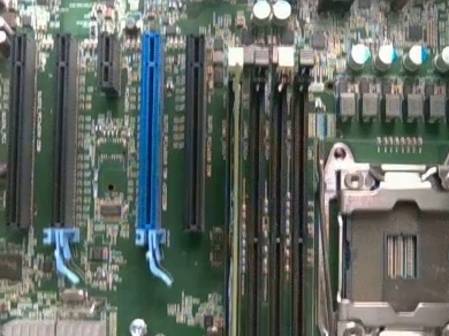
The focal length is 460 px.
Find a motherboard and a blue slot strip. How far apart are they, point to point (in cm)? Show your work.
Motherboard: at (274, 160), depth ≈ 21.2 cm
Blue slot strip: at (149, 233), depth ≈ 20.1 cm
Difference across the image ≈ 6.6 cm
Depth difference = 21.2 - 20.1 = 1.1 cm
Straight-line distance = sqrt(difference across the image^2 + depth difference^2) = sqrt(6.6^2 + 1.1^2) = 6.7 cm
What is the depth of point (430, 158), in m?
0.214
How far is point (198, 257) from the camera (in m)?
0.213
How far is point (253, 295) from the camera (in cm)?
20.9
